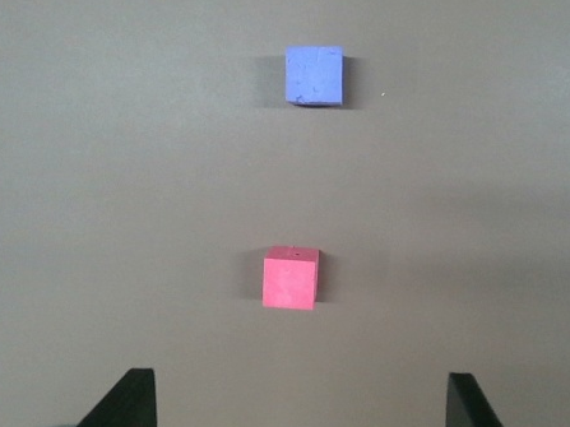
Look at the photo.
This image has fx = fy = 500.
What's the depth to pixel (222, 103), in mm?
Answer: 611mm
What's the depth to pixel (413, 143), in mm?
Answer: 589mm
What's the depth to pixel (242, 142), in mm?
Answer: 616mm
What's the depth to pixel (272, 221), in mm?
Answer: 627mm
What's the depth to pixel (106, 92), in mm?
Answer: 627mm
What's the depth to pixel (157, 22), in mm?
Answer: 606mm
